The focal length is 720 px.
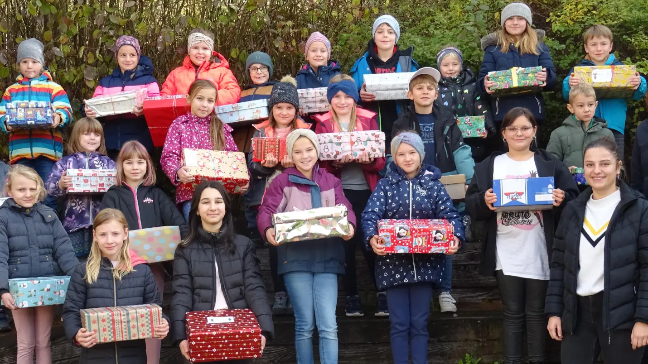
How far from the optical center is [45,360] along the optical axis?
17.0 feet

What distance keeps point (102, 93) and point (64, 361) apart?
8.07 feet

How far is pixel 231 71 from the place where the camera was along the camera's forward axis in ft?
25.2

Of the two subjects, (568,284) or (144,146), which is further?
(144,146)

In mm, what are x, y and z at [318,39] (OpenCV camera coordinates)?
(-53, -1342, 6761)

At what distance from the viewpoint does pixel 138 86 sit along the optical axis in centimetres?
667

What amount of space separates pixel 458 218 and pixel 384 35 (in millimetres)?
2268

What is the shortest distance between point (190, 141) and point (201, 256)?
1.33m

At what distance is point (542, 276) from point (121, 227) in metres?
2.94

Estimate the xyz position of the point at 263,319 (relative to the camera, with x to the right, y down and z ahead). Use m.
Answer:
(-0.41, 0.92, 4.82)

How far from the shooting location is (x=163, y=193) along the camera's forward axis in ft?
19.2

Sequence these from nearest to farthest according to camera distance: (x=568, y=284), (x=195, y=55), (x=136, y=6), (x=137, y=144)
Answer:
(x=568, y=284)
(x=137, y=144)
(x=195, y=55)
(x=136, y=6)

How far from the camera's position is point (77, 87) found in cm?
768

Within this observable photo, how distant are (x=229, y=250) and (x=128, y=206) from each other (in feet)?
3.67

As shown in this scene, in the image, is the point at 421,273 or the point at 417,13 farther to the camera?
the point at 417,13

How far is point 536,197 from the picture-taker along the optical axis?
492 cm

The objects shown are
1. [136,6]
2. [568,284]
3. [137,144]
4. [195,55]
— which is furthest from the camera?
[136,6]

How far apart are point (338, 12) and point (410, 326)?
4.47 meters

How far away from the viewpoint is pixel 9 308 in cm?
509

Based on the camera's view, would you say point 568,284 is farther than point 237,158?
No

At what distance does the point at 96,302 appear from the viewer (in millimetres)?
4699

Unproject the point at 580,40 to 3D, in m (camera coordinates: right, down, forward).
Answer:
(2.71, -1.50, 7.57)

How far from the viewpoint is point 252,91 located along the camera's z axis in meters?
6.62
